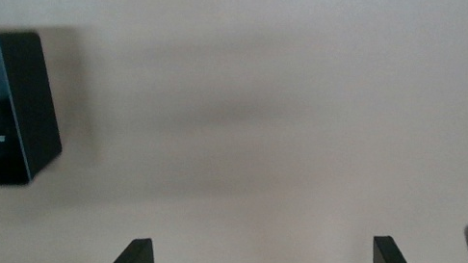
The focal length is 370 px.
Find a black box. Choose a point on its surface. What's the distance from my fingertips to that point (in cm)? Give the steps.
Where the fingertips would meet: at (263, 243), depth ≈ 16.4 cm
Black box: at (21, 135), depth ≈ 55.8 cm
Forward = object depth - fingertip depth = 55.8 - 16.4 = 39.4 cm
Right of the fingertips ≈ -39.3 cm
Down from the fingertips ≈ -1.8 cm
Distance = sqrt(forward^2 + right^2 + down^2) = sqrt(39.4^2 + (-39.3)^2 + (-1.8)^2) = 55.7 cm
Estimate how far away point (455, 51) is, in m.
0.61
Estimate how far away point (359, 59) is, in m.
0.62
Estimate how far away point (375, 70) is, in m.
0.62
